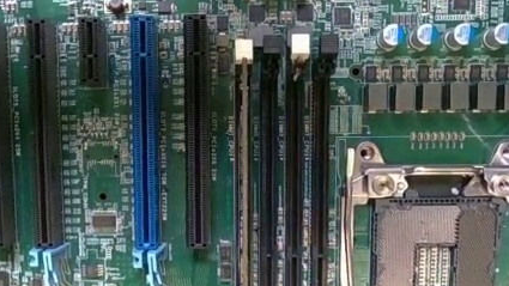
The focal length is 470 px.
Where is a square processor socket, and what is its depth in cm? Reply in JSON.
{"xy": [434, 248], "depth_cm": 18.9}
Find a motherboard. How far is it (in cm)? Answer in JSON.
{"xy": [156, 128], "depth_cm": 18.7}
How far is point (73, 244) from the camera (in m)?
0.20
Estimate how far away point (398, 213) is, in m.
0.19
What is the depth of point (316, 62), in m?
0.18
